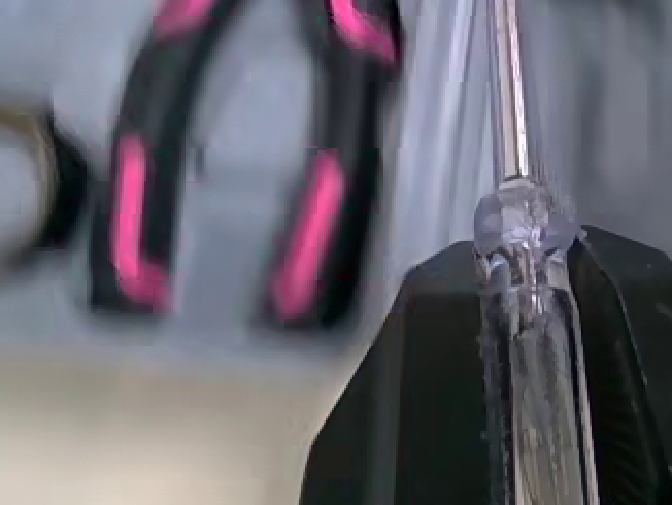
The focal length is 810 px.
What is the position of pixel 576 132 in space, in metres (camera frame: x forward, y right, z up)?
(0.152, 0.047, 0.023)

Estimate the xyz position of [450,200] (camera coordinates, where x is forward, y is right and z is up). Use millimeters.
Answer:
(147, 21, 9)

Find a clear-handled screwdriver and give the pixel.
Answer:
[506, 97]

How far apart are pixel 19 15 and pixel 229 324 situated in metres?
0.089

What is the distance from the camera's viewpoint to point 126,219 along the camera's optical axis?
6.21 inches

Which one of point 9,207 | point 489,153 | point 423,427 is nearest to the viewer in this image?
point 423,427

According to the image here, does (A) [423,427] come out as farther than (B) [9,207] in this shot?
No

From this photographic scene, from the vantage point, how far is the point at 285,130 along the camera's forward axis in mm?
160

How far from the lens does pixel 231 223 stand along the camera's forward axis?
0.158 m

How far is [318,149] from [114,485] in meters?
0.073

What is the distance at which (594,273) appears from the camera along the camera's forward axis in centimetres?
8.1

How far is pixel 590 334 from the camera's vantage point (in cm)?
8.0

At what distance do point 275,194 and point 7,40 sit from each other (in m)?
0.074

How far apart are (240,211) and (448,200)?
0.040 metres

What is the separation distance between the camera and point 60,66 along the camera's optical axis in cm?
18.0

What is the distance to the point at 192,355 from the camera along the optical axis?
154 millimetres

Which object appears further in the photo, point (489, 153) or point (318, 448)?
point (489, 153)

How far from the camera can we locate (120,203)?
0.159 meters
